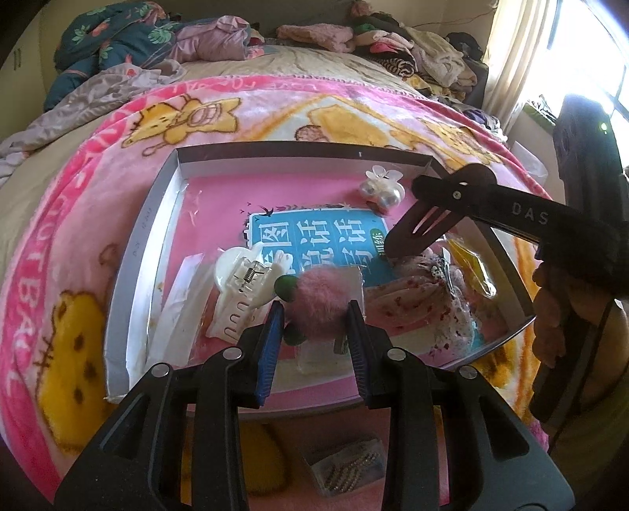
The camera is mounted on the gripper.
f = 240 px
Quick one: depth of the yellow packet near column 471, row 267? about 17.7 centimeters
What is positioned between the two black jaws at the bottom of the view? A pink fluffy pom-pom item is between the open jaws.
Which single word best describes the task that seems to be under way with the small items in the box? Sorting
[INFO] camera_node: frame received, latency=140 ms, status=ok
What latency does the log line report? 140 ms
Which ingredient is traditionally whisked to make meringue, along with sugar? Egg whites
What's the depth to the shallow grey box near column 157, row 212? about 16.8 centimeters
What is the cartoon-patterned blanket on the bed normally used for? It is normally used to keep a person warm while resting or sleeping.
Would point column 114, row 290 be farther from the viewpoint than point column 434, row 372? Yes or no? yes
